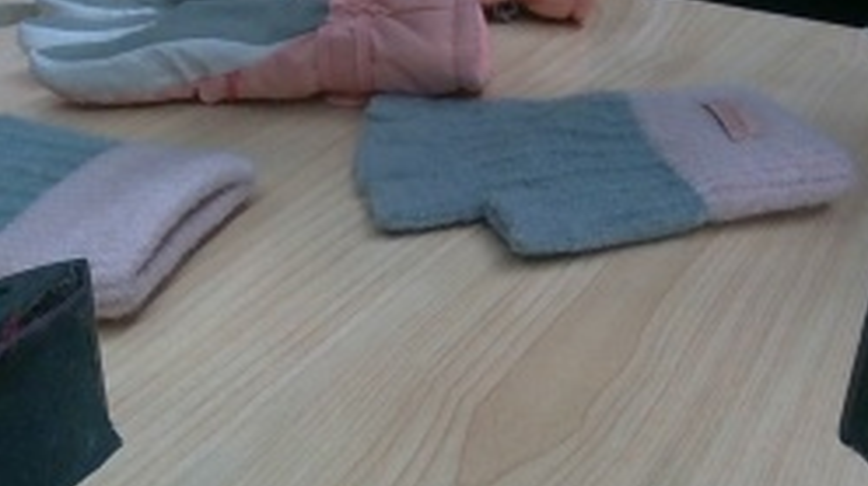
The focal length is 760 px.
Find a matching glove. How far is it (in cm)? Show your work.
Position in the image: (596, 169)
Endpoints: (358, 177), (852, 166)
Span in pixels = √((852 - 358)² + (177 - 166)²) = 494 px
Real span ≈ 16.2 cm
Depth = focal length × real span / span in pixels = 760 × 16.2 / 494 = 24.9 cm
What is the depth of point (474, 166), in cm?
26.1
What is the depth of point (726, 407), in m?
0.18
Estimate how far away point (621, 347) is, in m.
0.20
